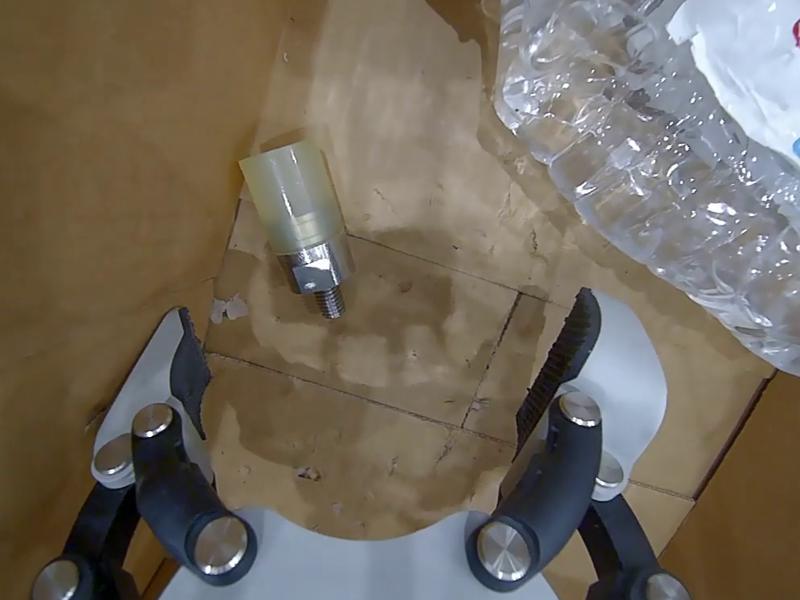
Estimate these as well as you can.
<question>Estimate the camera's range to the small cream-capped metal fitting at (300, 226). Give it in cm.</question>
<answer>12.2 cm.</answer>
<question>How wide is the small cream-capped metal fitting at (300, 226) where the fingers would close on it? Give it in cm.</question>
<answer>2.5 cm.</answer>
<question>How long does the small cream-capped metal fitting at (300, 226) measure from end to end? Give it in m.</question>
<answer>0.059 m.</answer>
